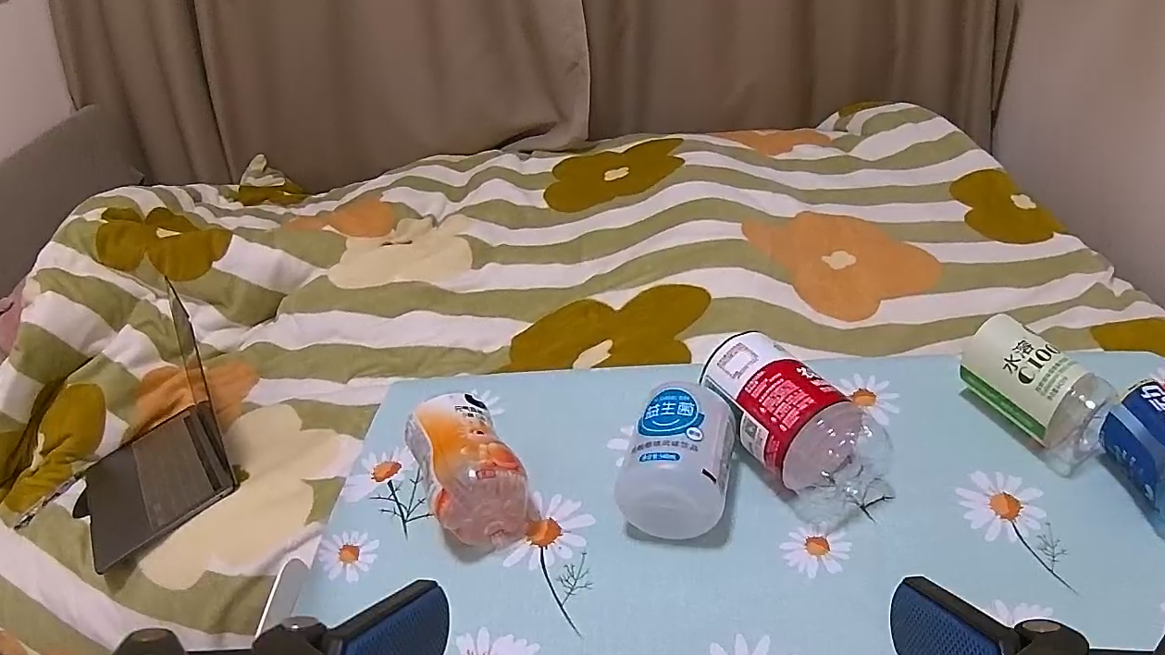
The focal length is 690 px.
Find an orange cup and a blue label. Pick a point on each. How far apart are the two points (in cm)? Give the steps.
Orange cup: pixel (471, 468), depth ~ 36.3 cm
Blue label: pixel (671, 414), depth ~ 38.1 cm
Difference in the image plane ~ 11.2 cm
Depth difference = 38.1 - 36.3 = 1.8 cm
Distance = sqrt(difference in the image plane**2 + depth difference**2) = sqrt(11.2**2 + 1.8**2) = 11.3 cm
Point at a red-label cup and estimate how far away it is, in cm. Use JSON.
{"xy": [795, 426], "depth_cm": 37.8}
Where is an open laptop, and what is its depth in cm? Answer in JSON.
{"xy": [161, 473], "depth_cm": 70.1}
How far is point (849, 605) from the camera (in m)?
0.351
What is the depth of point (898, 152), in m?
1.229
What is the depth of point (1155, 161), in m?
0.889
